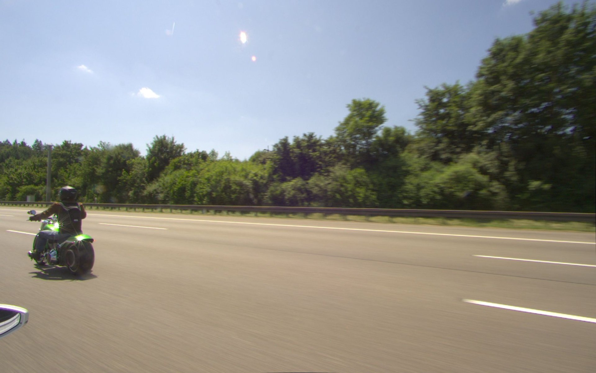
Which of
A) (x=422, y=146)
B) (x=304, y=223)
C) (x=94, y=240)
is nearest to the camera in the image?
(x=94, y=240)

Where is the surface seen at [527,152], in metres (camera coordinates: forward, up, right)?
(18.31, 2.28, 13.78)

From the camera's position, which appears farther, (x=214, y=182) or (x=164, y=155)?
(x=164, y=155)

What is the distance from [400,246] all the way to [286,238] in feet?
12.3

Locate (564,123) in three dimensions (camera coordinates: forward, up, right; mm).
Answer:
(16715, 3639, 14594)

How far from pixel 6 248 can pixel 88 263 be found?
19.4 ft

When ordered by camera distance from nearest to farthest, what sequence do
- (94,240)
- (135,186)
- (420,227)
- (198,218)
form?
(94,240), (420,227), (198,218), (135,186)

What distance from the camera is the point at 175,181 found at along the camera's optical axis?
34.9m

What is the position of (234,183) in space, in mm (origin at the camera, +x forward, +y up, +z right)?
(29866, 830, -6233)

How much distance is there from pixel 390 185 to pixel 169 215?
1631cm

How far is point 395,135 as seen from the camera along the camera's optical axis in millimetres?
26403

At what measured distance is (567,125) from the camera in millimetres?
17400

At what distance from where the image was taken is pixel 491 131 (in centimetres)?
2172

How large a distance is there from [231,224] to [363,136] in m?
14.2

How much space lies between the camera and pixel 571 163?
16796mm

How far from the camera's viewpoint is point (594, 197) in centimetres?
1666

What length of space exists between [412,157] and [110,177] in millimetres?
37863

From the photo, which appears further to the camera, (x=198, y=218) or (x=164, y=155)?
(x=164, y=155)

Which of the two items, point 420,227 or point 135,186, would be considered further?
point 135,186

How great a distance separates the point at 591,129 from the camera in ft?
55.5

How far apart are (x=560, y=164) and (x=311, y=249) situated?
17941 mm

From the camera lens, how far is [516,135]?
60.8ft

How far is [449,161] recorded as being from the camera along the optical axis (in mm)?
22735
